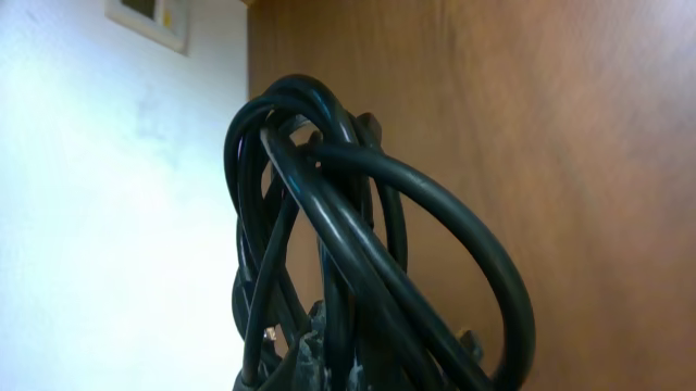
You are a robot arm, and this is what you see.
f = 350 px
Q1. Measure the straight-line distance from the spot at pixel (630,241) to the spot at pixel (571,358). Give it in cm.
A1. approximately 10.0 centimetres

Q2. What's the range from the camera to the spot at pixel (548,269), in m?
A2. approximately 0.293 metres

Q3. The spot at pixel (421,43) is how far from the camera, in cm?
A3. approximately 43.8 centimetres

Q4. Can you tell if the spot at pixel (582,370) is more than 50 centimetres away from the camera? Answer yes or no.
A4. no

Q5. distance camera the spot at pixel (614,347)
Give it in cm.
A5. approximately 25.4 centimetres

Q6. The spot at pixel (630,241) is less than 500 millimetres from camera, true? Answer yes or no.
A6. yes

